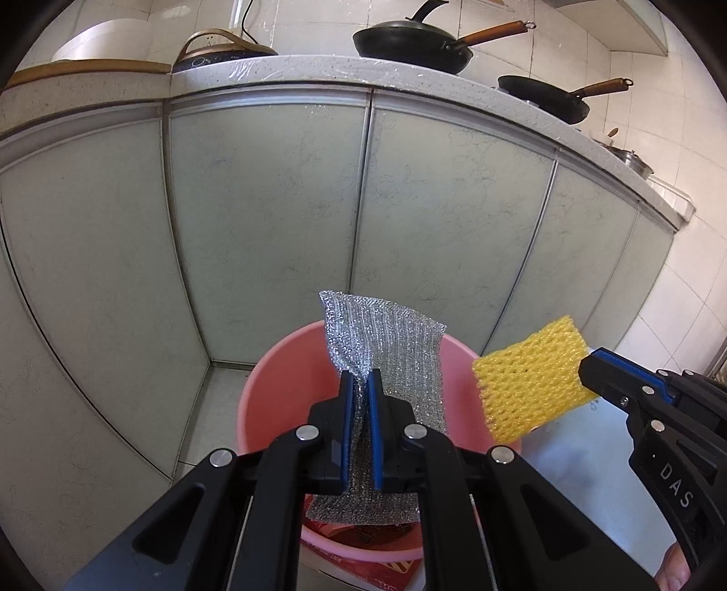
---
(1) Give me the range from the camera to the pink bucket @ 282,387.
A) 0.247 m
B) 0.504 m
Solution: A) 0.247 m
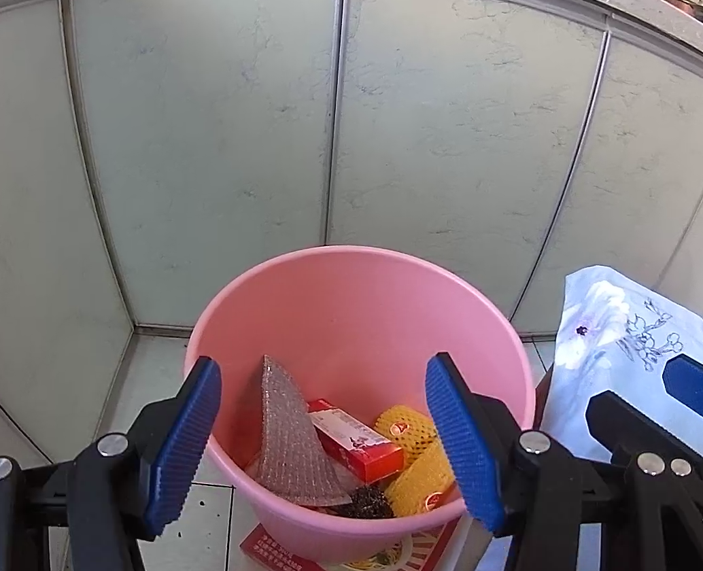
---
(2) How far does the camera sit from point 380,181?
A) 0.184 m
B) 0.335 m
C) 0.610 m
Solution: C) 0.610 m
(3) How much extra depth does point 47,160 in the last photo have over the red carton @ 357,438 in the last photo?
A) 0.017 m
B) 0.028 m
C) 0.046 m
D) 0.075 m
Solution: D) 0.075 m
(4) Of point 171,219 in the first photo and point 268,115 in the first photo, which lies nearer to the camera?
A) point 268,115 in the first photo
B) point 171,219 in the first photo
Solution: A) point 268,115 in the first photo
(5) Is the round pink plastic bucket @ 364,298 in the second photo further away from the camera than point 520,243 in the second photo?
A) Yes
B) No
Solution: B) No
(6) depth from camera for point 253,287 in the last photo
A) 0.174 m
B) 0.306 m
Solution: B) 0.306 m
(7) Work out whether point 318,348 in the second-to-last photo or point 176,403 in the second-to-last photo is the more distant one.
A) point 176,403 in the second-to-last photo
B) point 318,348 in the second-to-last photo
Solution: A) point 176,403 in the second-to-last photo
